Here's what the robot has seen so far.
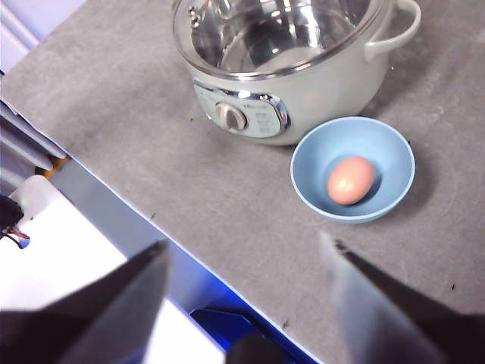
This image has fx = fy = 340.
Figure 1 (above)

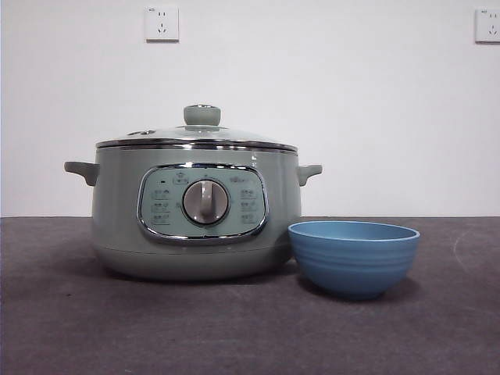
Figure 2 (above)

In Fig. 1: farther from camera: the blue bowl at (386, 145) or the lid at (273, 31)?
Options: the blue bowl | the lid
the lid
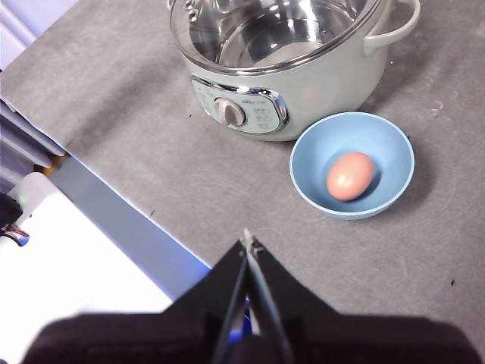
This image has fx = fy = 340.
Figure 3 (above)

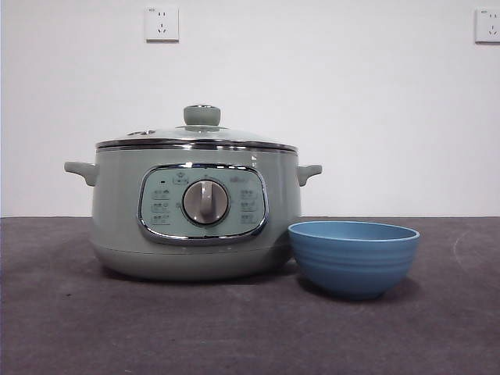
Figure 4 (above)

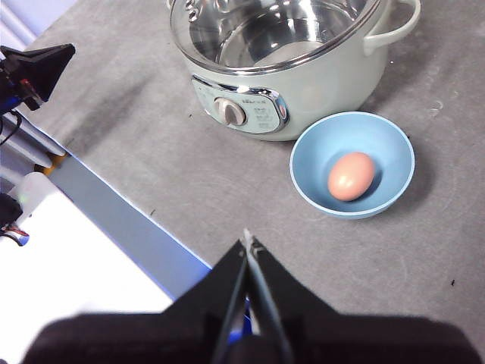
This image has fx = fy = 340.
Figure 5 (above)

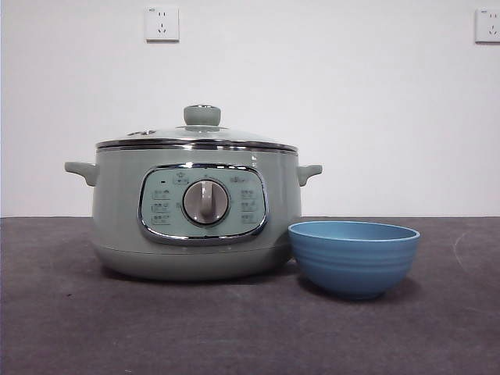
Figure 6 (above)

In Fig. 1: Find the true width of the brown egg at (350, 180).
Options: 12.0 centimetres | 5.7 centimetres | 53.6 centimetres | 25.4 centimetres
5.7 centimetres
